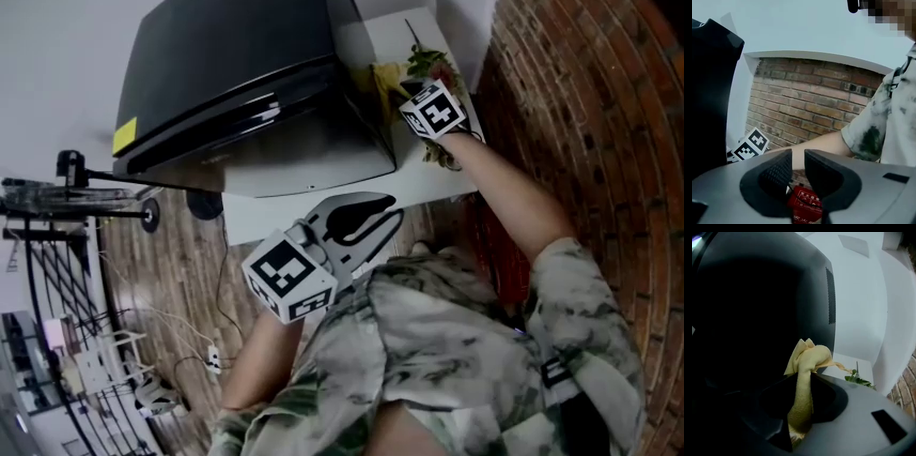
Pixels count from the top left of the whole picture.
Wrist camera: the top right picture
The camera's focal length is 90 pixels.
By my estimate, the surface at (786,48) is 407 mm from the camera.
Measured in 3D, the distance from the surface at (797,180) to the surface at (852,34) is 978 mm.
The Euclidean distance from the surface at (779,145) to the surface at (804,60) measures 620 mm.
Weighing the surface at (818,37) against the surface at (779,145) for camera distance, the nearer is the surface at (818,37).
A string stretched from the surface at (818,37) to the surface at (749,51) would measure 448 mm.
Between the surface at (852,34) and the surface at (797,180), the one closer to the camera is the surface at (852,34).
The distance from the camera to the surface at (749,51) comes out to 464 mm.
